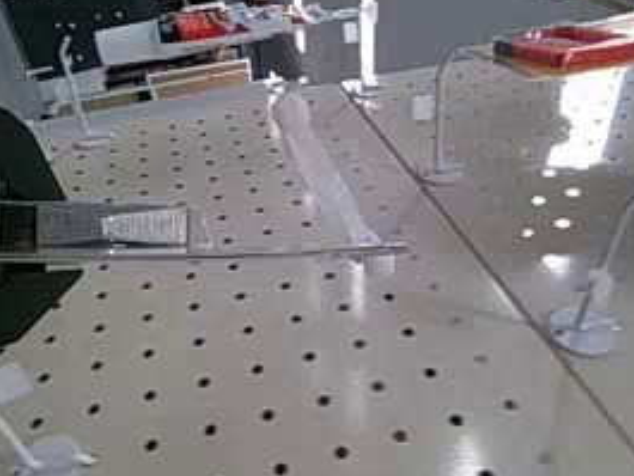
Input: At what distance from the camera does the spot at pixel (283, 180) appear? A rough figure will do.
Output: In camera coordinates, the spot at pixel (283, 180) has a depth of 43 centimeters.
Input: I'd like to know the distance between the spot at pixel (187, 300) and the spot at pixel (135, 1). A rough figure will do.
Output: A string stretched from the spot at pixel (187, 300) to the spot at pixel (135, 1) would measure 458 centimeters.
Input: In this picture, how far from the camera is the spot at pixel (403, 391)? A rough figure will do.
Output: The spot at pixel (403, 391) lies at roughly 27 centimeters from the camera.
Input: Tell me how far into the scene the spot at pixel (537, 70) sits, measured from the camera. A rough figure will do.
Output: Seen from the camera, the spot at pixel (537, 70) lies at a depth of 38 centimeters.
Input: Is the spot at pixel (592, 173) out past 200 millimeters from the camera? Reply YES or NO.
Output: YES.
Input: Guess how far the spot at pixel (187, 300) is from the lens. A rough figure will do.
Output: The spot at pixel (187, 300) is at a depth of 32 centimeters.
